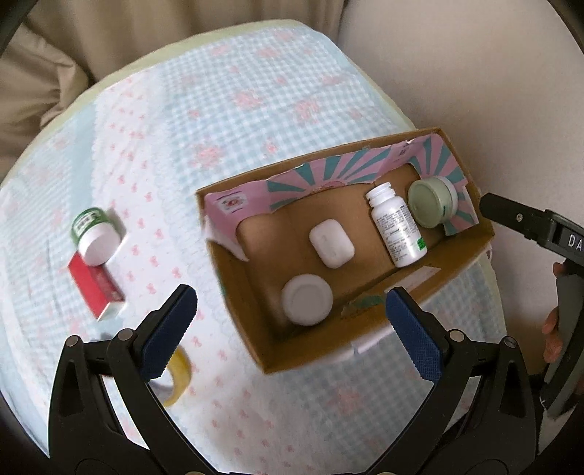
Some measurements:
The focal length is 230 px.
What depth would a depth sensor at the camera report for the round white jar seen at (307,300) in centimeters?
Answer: 22.0 centimetres or so.
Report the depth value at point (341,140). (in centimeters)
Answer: I'd say 33.2 centimetres.
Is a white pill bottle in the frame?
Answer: yep
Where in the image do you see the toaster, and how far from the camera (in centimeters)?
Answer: I can't spot any toaster.
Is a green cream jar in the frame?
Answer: yep
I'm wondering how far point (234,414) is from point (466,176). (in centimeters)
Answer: Approximately 44.2 centimetres.
